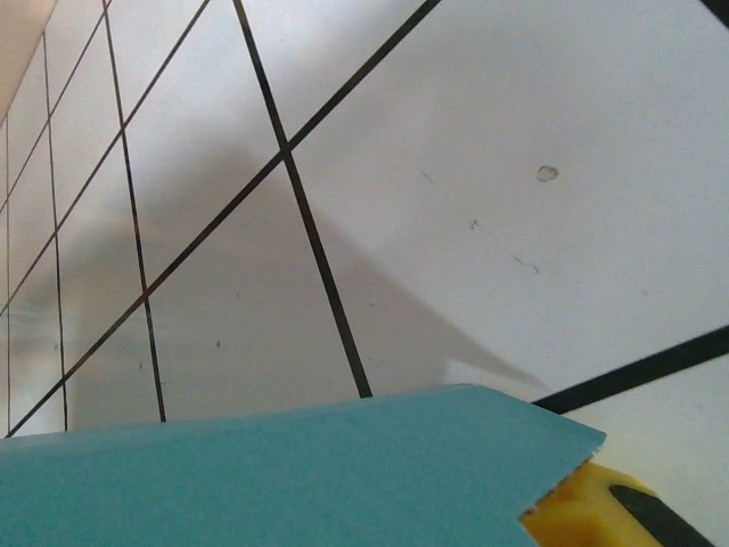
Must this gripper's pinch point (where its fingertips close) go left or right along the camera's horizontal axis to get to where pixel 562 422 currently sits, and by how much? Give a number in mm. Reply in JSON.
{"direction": "right", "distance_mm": 34}

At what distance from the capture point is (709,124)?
75mm

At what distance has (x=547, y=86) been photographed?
0.307 feet

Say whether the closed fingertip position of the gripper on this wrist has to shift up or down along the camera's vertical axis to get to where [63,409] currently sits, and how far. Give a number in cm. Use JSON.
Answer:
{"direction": "down", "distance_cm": 3.8}

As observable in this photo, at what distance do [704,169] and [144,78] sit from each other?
24.1 centimetres

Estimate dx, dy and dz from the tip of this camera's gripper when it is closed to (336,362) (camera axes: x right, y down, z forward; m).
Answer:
(-0.009, -0.012, 0.028)

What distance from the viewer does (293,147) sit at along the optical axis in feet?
0.47

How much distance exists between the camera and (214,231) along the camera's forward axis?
0.17m

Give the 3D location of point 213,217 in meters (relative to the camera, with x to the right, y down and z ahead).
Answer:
(-0.057, -0.023, 0.169)

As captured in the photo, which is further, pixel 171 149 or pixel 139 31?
pixel 139 31

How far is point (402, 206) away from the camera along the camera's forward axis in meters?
0.11

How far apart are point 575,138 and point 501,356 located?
0.151ft

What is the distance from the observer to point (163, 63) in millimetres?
214

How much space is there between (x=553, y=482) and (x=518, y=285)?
0.131 ft

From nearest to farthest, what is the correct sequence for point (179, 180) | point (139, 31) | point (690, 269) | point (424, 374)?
point (690, 269) < point (424, 374) < point (179, 180) < point (139, 31)

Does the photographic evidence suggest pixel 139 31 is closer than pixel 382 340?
No

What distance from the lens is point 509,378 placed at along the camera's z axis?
9.1 cm

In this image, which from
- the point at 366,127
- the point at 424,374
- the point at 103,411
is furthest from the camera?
the point at 103,411

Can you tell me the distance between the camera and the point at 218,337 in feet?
0.52

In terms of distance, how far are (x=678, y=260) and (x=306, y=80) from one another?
116 millimetres

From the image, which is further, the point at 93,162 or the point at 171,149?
the point at 93,162

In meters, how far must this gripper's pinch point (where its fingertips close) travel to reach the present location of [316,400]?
0.04

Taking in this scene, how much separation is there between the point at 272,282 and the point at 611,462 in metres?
0.10

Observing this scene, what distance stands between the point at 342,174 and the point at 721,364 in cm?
9.6

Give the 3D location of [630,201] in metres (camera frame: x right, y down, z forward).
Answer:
(0.048, -0.014, 0.081)

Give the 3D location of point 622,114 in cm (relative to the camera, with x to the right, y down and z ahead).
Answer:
(4.9, -3.1, 8.4)

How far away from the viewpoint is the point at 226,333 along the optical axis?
156 millimetres
